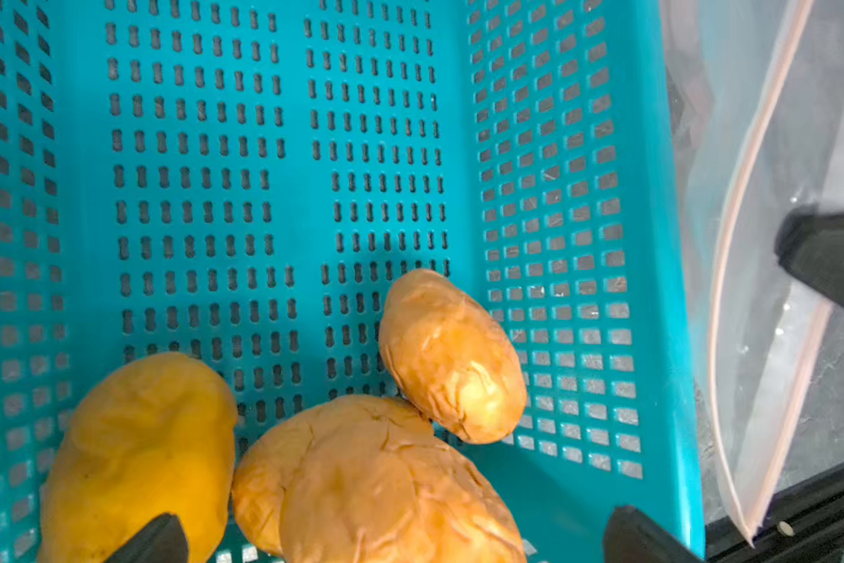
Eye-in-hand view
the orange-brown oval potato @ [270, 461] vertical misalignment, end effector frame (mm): down 46
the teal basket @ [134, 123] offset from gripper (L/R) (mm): left 116
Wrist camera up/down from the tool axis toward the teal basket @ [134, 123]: up
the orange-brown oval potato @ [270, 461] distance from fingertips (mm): 91
